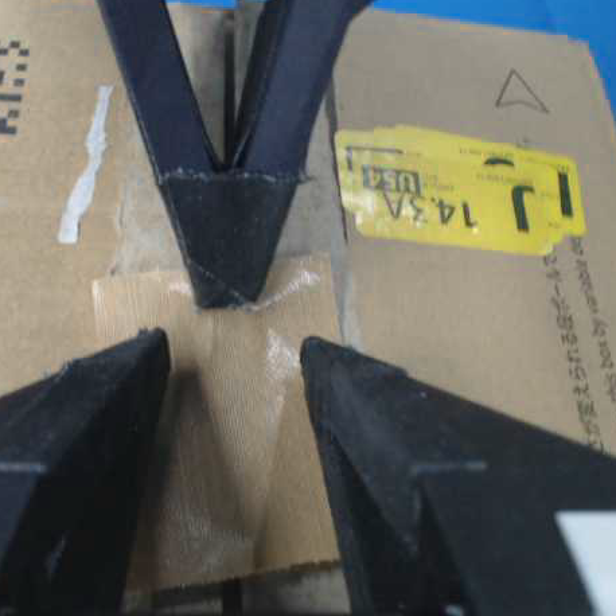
Of the square tan tape at (219, 449) and the yellow sticker at (459, 194), the one farther from the camera is the yellow sticker.
The longest visible dimension of the yellow sticker at (459, 194) is 2.4 inches.
